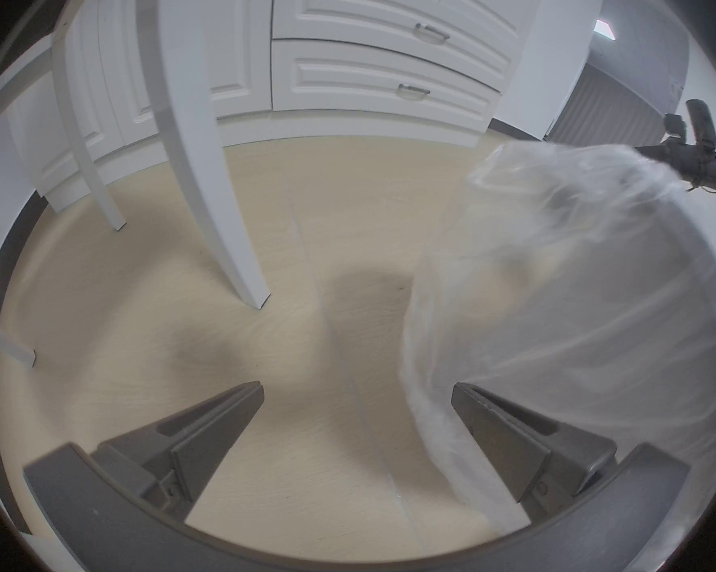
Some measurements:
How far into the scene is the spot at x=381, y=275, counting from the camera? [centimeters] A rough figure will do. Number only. 29
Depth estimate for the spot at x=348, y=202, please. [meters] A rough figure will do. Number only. 0.36
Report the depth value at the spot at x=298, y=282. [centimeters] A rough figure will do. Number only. 26
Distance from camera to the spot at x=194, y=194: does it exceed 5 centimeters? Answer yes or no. yes
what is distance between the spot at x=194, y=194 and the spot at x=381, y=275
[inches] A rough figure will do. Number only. 9
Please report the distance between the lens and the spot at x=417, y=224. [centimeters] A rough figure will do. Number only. 36
